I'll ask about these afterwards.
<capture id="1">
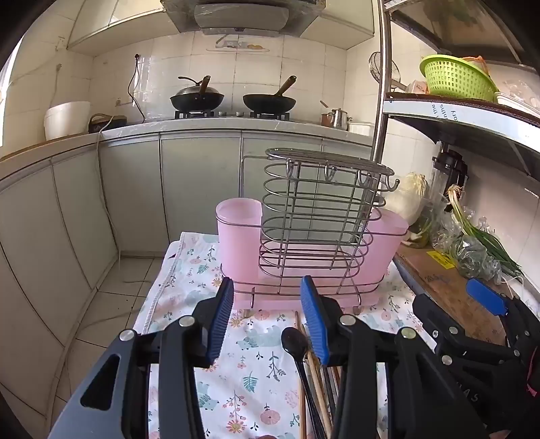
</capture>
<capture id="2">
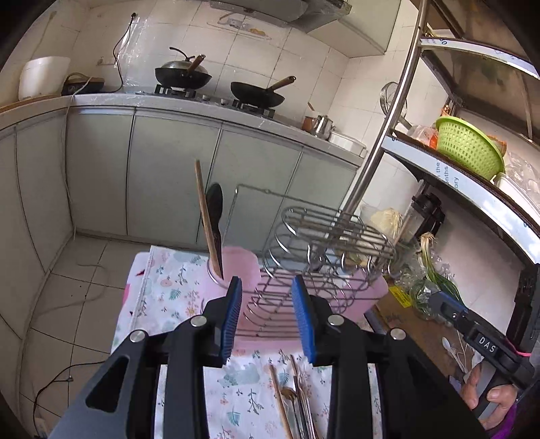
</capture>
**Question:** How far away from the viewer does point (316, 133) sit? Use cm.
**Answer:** approximately 114.9 centimetres

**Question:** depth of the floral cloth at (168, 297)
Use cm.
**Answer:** approximately 32.1 centimetres

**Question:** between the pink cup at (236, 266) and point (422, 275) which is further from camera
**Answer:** point (422, 275)

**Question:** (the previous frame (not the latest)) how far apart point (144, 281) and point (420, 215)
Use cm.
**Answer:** approximately 123.0 centimetres

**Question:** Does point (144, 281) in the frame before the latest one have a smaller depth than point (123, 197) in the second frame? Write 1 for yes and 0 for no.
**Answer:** 0

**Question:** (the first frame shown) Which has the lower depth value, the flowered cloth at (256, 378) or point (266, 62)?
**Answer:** the flowered cloth at (256, 378)

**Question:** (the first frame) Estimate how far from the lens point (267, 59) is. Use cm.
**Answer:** approximately 111.5 centimetres

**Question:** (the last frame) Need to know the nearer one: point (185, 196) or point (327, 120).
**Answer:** point (185, 196)

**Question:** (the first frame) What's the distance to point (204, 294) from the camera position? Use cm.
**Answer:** approximately 32.5 centimetres

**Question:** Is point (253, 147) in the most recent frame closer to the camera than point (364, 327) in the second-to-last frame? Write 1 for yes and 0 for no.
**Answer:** 0

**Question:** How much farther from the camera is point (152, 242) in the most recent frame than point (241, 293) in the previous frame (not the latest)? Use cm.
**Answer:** 70.2 centimetres

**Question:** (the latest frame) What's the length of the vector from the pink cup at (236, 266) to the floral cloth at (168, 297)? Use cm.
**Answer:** approximately 18.3 centimetres

